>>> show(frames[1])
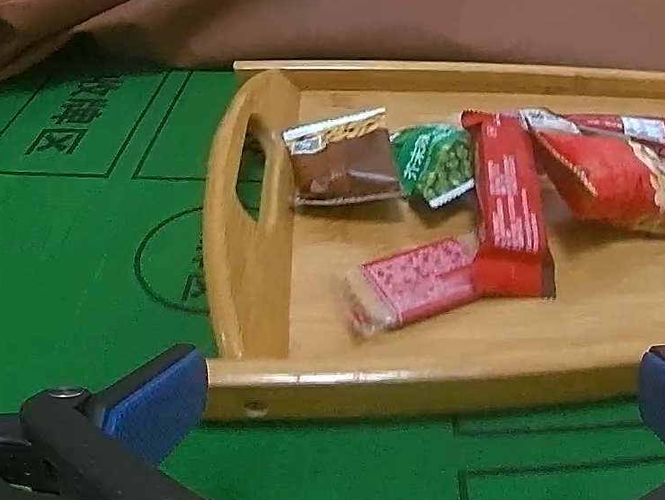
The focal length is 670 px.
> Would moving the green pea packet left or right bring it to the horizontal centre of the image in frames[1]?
Left.
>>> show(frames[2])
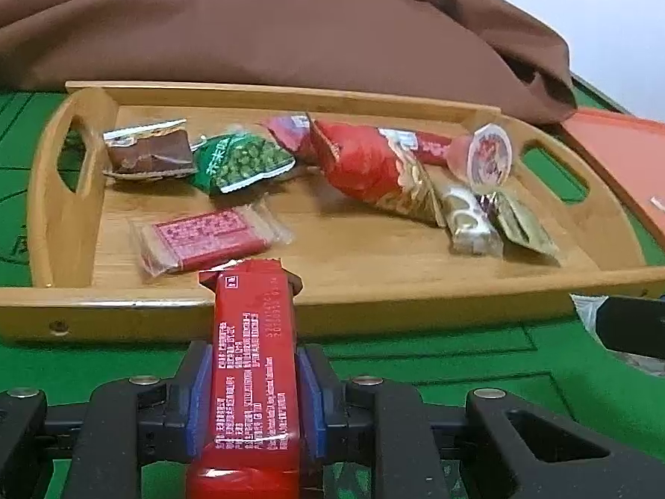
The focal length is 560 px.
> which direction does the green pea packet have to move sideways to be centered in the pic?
Right.
